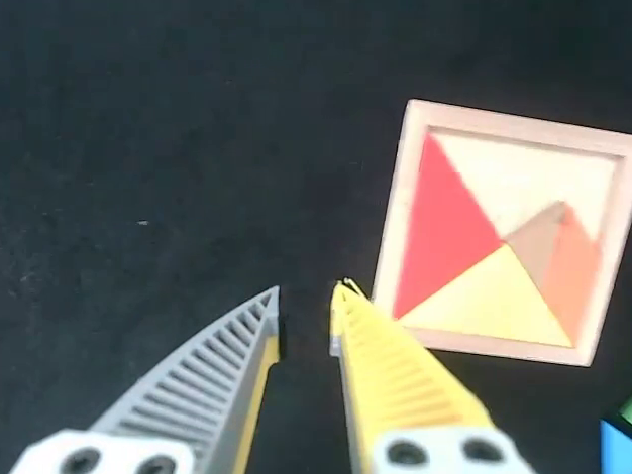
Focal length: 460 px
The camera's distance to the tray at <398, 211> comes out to 0.22m.
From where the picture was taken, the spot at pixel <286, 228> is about 0.22m away.
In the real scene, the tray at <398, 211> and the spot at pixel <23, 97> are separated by 0.18m, point to point.
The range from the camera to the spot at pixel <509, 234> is 0.23m.
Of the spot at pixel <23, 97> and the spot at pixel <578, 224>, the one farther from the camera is the spot at pixel <578, 224>.
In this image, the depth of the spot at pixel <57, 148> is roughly 0.21m.
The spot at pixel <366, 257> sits 0.23m from the camera.
